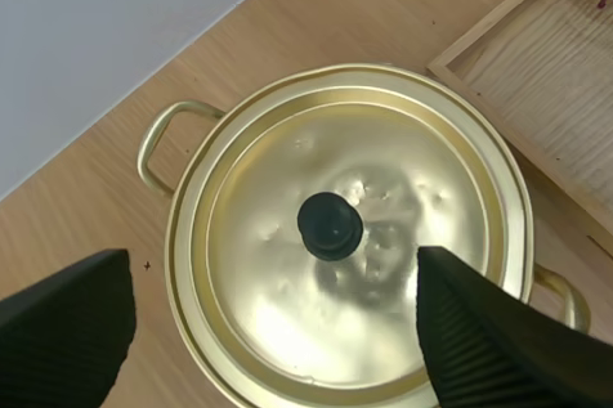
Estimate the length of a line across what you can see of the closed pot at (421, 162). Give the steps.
Physical size: about 17.4 cm
Edges: (228, 398), (460, 98)
Size in pixels = sqrt((460 - 228)^2 + (398 - 98)^2) = 379 px
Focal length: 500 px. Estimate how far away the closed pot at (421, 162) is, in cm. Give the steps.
Distance = focal length * physical size / size in pixels = 500 * 17.4 / 379 = 23.0 cm
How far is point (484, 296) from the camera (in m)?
0.088
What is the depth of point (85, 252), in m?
0.343
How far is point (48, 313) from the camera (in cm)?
8.5
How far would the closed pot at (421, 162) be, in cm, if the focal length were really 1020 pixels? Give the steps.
Distance = focal length * physical size / size in pixels = 1020 * 17.4 / 379 = 46.8 cm
